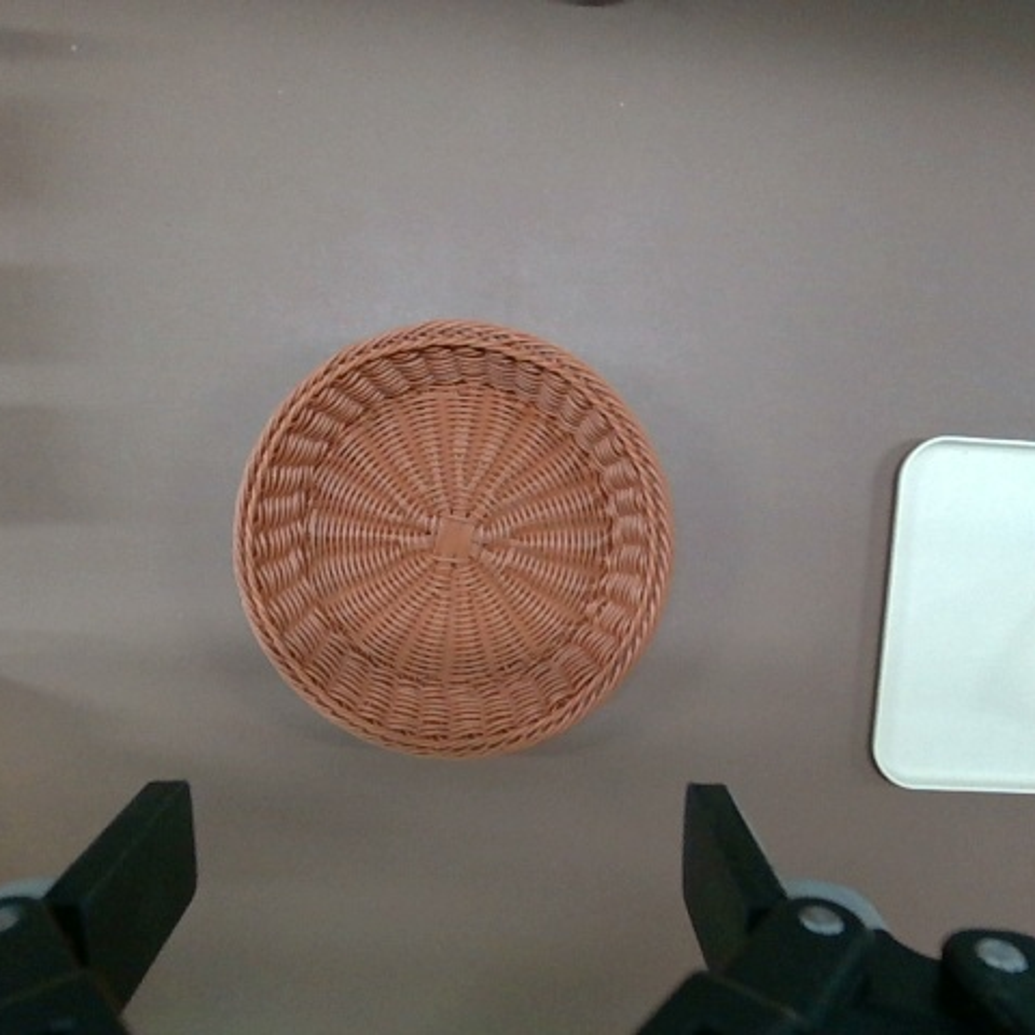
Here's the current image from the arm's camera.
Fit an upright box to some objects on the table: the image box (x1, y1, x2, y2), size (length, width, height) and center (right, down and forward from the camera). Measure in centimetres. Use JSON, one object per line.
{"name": "round wicker basket", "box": [235, 321, 673, 757], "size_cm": [28.3, 28.2, 5.9], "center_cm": [-4.3, 1.6, 58.5]}

